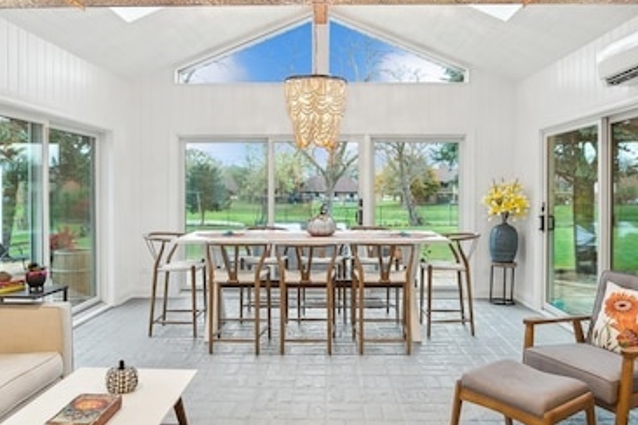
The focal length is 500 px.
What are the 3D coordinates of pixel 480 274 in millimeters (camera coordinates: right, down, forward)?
(1911, 724, 6005)

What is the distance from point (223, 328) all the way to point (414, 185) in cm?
280

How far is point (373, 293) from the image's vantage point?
6038 millimetres

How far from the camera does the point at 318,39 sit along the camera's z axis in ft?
19.4

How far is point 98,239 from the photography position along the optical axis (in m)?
5.60

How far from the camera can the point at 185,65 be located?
6025 millimetres

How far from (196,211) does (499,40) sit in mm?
3918

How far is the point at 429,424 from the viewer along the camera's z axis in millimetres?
2910

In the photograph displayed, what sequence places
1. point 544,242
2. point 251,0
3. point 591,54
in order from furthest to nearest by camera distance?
point 544,242, point 591,54, point 251,0

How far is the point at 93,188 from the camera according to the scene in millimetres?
5546

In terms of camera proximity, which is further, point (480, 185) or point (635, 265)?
point (480, 185)

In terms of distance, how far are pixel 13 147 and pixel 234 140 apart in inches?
100

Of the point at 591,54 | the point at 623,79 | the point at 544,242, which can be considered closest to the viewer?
the point at 623,79

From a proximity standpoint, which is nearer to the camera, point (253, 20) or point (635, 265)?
point (635, 265)

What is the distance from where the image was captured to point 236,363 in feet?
12.8

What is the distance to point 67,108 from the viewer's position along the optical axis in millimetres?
4628

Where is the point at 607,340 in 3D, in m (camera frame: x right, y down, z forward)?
(1.59, 0.70, 2.80)

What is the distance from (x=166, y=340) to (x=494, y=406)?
301 centimetres

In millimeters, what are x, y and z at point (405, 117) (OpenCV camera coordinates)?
(1033, -1143, 5993)

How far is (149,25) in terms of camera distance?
190 inches

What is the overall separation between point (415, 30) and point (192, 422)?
4560 millimetres

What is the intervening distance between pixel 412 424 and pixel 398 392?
436 millimetres

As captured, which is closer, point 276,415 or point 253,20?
point 276,415
